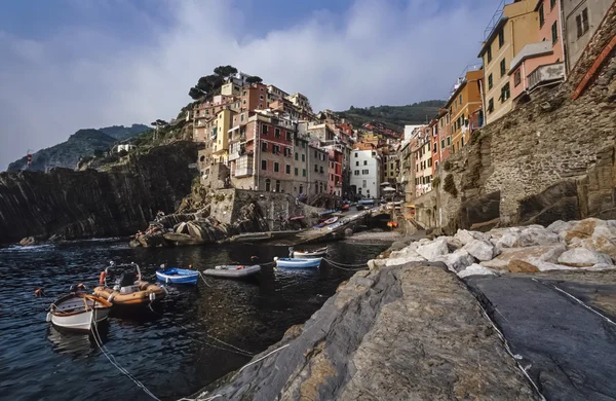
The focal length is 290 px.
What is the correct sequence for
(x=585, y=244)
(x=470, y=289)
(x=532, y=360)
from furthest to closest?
(x=585, y=244) → (x=470, y=289) → (x=532, y=360)

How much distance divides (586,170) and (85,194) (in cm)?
8013

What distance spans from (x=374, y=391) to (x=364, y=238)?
4399 centimetres

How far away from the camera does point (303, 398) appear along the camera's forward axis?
3.27 metres

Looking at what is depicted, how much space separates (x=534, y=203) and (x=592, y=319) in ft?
48.1

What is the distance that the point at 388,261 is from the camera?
11508mm

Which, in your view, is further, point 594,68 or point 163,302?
point 163,302

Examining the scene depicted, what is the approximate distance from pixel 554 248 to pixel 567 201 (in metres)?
7.44

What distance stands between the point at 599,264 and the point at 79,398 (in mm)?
14763

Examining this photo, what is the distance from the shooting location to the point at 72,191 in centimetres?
6325

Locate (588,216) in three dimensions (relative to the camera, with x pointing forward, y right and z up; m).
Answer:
(11.93, 11.48, -0.65)

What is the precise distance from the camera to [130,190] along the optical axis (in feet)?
223

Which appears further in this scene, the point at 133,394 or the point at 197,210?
the point at 197,210

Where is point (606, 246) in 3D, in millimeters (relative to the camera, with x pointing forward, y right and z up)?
(7656, 7829, -1199)

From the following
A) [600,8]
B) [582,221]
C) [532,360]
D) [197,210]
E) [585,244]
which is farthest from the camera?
[197,210]

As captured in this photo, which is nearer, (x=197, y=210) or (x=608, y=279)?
(x=608, y=279)

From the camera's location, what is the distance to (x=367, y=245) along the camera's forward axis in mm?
40438

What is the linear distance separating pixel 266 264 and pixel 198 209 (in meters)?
34.0

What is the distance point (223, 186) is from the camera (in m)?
55.9

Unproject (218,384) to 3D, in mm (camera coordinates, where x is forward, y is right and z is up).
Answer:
(7637, -2352, -4798)

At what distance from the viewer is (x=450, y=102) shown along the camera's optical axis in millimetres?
41969

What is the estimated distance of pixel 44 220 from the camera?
59.3 meters

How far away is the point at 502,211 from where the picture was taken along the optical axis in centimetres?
1922
